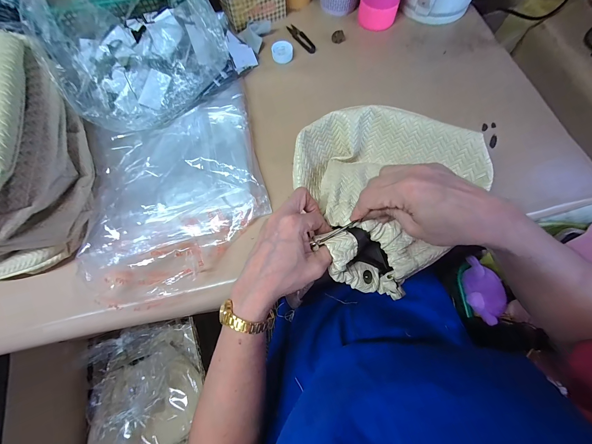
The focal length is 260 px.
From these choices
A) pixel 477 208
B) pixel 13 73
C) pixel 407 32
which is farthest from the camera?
pixel 407 32

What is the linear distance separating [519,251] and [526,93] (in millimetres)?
440

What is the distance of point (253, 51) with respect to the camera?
0.519 metres

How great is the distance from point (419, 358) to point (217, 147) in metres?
0.409

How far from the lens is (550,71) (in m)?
0.587

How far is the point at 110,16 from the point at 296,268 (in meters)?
0.518

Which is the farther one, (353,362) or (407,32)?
(407,32)

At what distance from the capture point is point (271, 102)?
49.8cm

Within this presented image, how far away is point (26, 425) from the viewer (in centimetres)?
52.9

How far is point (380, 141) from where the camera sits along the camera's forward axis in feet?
1.228

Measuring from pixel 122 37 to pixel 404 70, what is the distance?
1.710ft

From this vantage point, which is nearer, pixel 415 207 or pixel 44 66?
pixel 415 207

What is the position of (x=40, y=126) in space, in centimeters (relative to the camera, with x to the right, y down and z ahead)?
(-33.2, -12.4, 33.3)

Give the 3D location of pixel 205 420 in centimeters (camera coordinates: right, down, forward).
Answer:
(-9.4, 20.6, 26.6)

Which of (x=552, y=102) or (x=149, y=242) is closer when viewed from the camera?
(x=149, y=242)

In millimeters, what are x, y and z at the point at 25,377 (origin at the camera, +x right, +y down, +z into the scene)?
(-577, 332, 547)

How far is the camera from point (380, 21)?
0.524 metres

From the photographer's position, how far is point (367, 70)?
0.539m

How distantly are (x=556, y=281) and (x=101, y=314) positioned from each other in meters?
0.543

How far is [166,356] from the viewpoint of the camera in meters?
0.691

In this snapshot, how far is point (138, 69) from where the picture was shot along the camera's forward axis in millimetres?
405

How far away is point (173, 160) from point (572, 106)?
82.7cm

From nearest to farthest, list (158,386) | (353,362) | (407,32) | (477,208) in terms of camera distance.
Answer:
(477,208)
(353,362)
(407,32)
(158,386)
